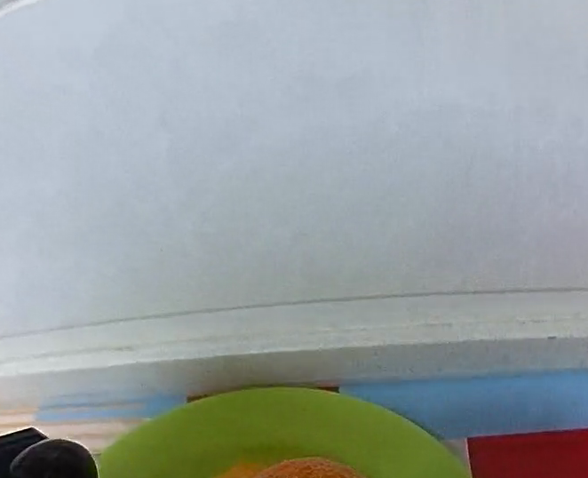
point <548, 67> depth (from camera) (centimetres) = 21
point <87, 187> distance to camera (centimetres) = 26
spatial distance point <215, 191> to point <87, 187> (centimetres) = 6
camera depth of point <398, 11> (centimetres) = 21
